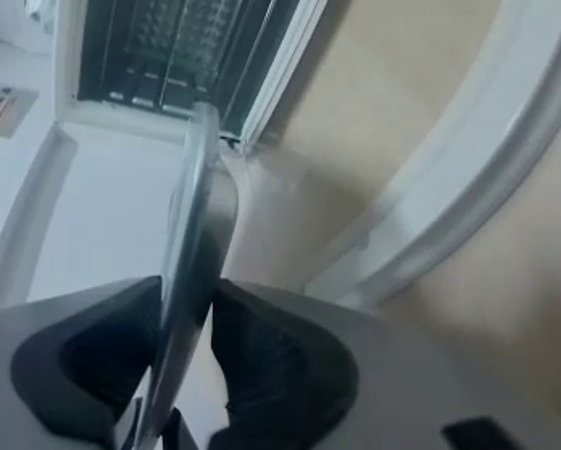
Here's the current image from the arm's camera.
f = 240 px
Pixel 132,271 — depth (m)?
1.088

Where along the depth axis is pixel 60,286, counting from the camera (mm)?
846

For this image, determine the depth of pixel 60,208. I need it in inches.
36.7

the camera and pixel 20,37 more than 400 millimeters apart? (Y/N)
Y

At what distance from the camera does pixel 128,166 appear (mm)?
1246

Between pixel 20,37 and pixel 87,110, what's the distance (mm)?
2047

